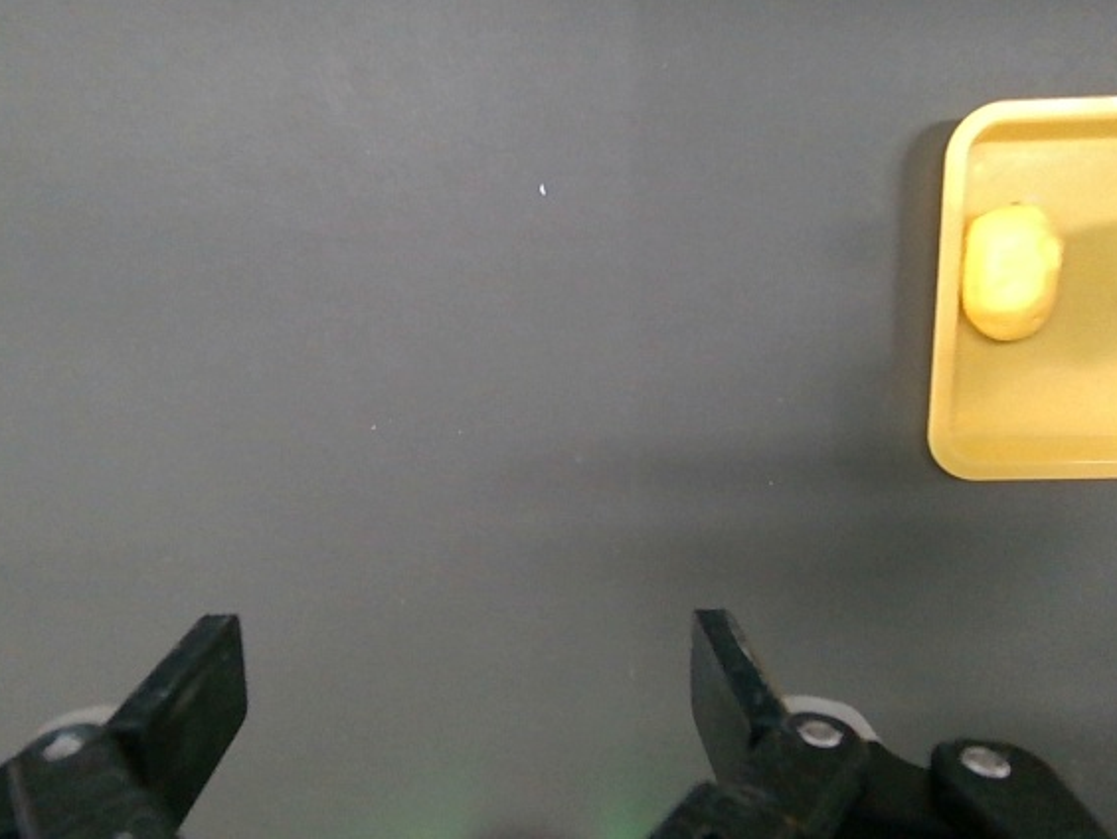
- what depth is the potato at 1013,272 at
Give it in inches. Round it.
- Approximately 20 inches.
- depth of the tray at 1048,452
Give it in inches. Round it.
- 23 inches.
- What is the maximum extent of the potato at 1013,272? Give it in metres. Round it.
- close to 0.10 metres
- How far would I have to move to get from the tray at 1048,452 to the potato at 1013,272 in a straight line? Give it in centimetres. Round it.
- Close to 16 centimetres.
